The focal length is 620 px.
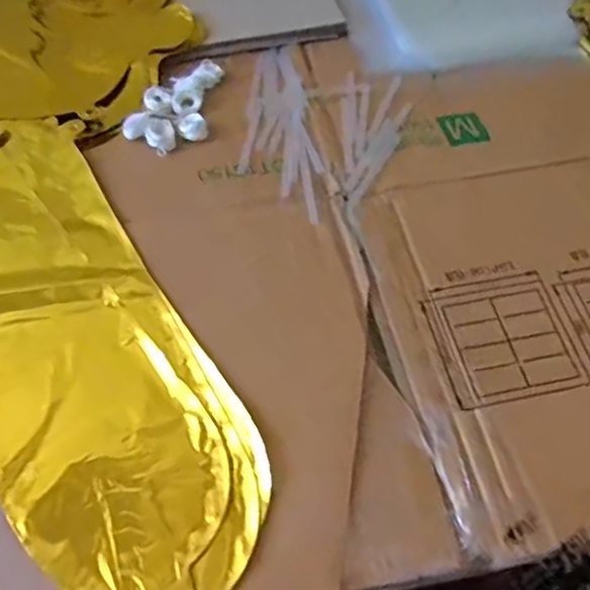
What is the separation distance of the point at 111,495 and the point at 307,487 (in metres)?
0.100

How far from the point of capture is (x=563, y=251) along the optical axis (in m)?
0.419

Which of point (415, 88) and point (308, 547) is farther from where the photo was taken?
point (415, 88)

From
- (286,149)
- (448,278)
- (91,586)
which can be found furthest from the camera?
(286,149)

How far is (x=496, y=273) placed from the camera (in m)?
0.405

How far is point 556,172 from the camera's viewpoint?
458mm

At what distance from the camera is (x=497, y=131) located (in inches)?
19.08

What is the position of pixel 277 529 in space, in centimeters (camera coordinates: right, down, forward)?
(-0.9, 11.9, 31.6)

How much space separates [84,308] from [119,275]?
0.031 meters

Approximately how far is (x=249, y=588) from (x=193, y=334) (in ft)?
0.468

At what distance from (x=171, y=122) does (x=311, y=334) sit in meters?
0.203

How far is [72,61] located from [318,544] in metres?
0.424

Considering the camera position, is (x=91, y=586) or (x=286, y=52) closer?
(x=91, y=586)

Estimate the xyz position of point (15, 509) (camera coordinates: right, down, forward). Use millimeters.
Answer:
(-140, 108, 314)

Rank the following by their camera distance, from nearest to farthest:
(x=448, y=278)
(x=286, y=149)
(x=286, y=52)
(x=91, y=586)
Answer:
(x=91, y=586) → (x=448, y=278) → (x=286, y=149) → (x=286, y=52)

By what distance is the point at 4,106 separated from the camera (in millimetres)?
483

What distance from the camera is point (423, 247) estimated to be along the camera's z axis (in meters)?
0.416

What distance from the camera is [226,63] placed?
51.7 cm

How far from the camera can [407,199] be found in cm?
43.9

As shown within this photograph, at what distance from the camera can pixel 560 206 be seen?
1.446 feet

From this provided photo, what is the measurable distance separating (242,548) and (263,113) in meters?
0.316

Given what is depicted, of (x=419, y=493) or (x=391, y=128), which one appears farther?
(x=391, y=128)

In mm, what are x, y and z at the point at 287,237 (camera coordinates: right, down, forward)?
(-5, -38, 418)
